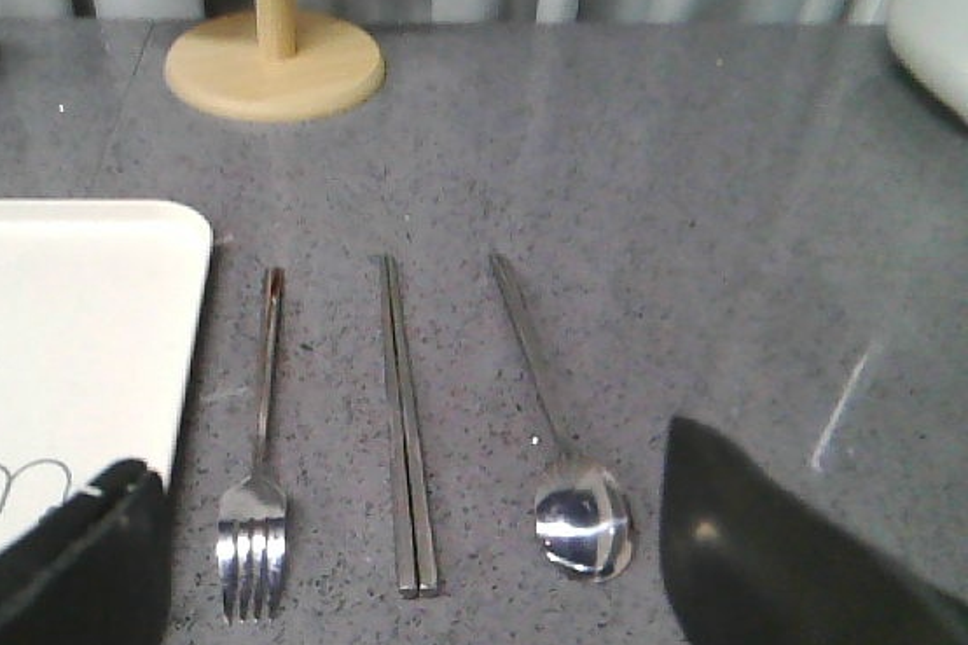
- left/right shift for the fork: 6.0 cm left
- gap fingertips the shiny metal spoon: 23.0 cm
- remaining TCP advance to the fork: 17.0 cm
